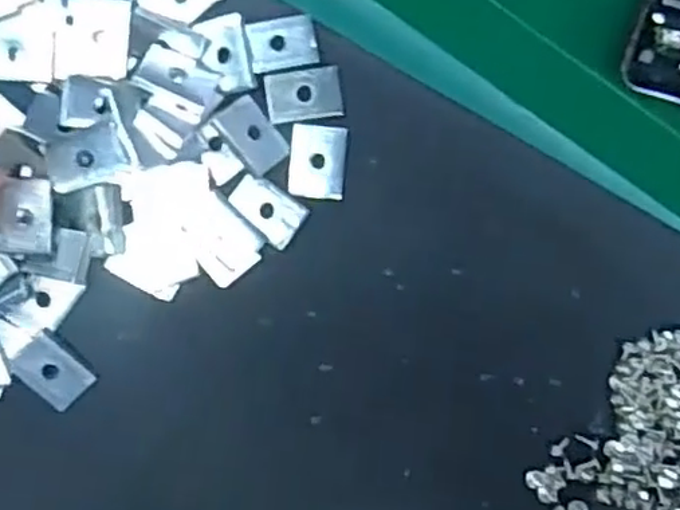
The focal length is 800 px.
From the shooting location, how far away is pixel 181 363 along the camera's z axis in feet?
1.03

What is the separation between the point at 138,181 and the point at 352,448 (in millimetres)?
134

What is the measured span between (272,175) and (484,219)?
86mm

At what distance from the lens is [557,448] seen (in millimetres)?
328

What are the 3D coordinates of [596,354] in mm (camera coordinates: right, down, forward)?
(102, 39, 330)

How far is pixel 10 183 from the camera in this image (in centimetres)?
28.6

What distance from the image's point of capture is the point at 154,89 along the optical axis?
0.29 meters

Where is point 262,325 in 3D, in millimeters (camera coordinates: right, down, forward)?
(-31, 27, 315)

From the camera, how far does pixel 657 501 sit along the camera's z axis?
0.33 metres

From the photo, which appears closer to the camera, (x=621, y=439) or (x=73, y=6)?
(x=73, y=6)

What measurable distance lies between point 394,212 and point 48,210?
0.430 feet

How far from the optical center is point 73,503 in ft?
1.04

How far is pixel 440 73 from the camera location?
318mm

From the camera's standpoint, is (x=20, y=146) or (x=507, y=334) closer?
(x=20, y=146)

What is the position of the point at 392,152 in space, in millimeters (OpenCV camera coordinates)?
(20, -40, 314)

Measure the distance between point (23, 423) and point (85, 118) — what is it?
4.73 inches

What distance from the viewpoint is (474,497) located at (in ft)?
1.07

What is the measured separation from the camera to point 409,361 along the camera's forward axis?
0.32 metres

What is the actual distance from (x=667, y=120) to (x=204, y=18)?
20.0 cm

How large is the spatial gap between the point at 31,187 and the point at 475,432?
0.20m
